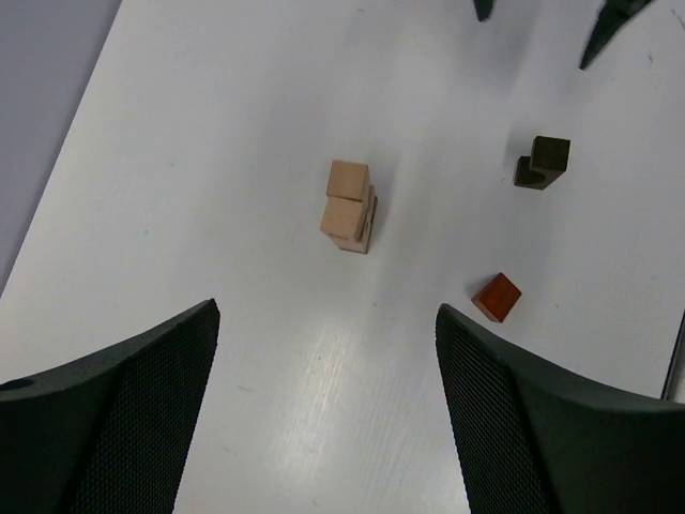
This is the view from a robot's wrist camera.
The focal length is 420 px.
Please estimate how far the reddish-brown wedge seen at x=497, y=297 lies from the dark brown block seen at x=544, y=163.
12.7 cm

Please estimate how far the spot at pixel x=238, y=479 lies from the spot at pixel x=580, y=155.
48.2 cm

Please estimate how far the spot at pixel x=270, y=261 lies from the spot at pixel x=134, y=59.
30.5 cm

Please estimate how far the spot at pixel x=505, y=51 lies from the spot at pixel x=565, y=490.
48.1 cm

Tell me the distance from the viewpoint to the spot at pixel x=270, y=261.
45.1 cm

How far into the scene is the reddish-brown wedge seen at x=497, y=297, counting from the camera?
39.2 cm

